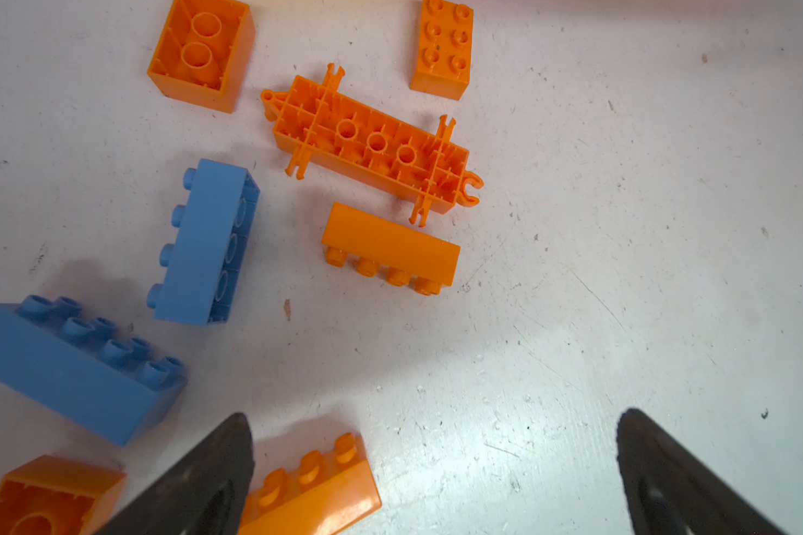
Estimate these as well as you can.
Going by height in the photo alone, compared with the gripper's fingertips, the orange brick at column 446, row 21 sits higher.
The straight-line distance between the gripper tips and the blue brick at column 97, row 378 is 129 mm.
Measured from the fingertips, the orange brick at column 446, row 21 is 206 mm away.
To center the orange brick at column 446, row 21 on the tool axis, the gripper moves 13 mm right and 93 mm up.
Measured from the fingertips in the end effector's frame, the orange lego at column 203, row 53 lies 109 mm left, 79 mm up and 136 mm forward.
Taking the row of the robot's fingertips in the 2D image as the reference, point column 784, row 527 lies below it.
